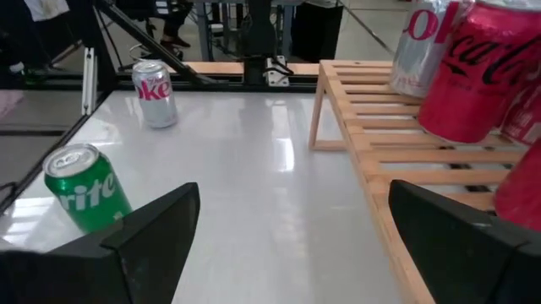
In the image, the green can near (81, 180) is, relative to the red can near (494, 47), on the left.
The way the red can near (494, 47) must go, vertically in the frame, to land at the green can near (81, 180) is down.
